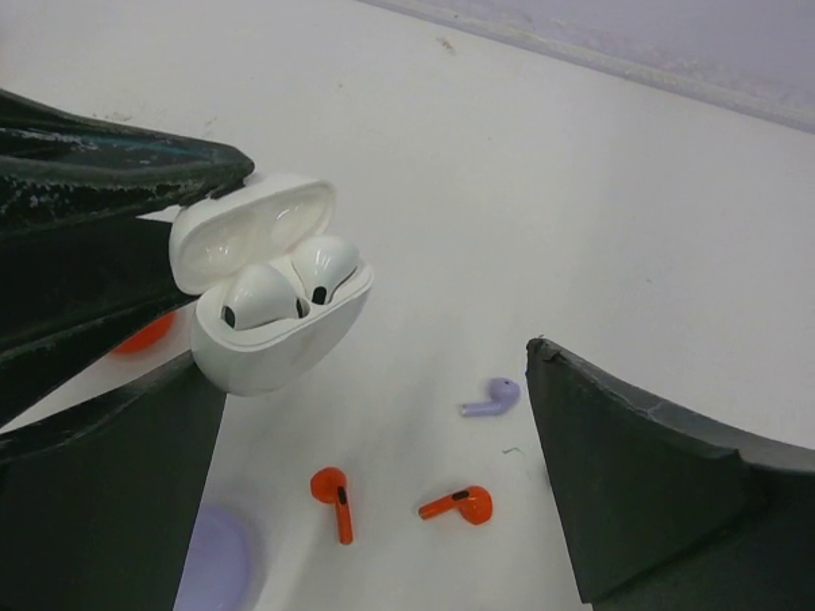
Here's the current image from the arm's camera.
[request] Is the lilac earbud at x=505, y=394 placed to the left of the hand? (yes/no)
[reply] no
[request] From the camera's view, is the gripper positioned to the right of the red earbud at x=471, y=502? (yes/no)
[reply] no
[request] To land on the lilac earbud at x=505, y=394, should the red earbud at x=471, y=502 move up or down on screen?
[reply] up
